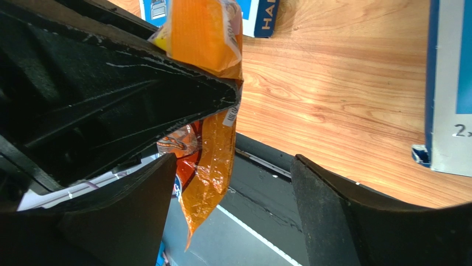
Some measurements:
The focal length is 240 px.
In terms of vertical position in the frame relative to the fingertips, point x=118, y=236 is further down.
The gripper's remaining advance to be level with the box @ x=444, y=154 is 8 millimetres.
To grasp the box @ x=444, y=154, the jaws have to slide right.
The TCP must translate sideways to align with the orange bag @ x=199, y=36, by 11 millimetres to the left.
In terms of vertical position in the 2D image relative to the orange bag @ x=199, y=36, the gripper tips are further down.
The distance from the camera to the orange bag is 79 millimetres.
